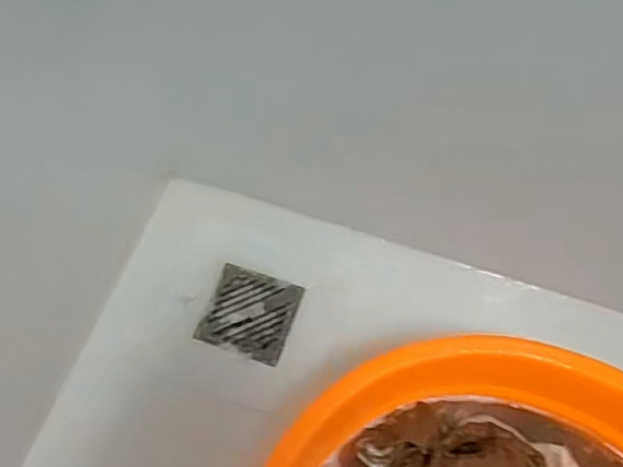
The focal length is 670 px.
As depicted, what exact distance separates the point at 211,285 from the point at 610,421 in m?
0.404

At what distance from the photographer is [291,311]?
71.7 cm

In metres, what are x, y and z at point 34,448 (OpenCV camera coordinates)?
(-0.262, 0.204, 0.626)

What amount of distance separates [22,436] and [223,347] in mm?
207

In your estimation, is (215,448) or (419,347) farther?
(215,448)

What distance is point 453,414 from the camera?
58.6 cm

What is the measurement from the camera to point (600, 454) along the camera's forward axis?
571 millimetres

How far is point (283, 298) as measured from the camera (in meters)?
0.728

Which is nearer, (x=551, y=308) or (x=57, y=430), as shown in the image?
(x=57, y=430)

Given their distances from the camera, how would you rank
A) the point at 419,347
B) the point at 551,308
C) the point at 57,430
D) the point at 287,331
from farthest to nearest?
1. the point at 551,308
2. the point at 287,331
3. the point at 57,430
4. the point at 419,347

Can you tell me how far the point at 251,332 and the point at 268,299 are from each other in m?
0.042

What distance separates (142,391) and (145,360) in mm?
31

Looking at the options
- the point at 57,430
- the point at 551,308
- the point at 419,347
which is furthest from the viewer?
the point at 551,308

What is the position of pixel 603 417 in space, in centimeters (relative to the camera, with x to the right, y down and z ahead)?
(24.3, 15.3, 56.7)

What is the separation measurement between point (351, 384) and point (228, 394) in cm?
18.3

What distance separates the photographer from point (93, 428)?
2.120 ft

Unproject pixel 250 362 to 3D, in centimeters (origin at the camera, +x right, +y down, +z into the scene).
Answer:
(-6.3, 13.3, 68.8)

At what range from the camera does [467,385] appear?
1.915 feet

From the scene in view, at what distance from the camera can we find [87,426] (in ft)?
2.117

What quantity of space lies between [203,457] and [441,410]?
9.28 inches

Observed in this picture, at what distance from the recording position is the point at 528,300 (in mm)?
792

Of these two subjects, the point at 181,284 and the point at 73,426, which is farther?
the point at 181,284

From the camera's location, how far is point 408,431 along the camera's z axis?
1.855ft
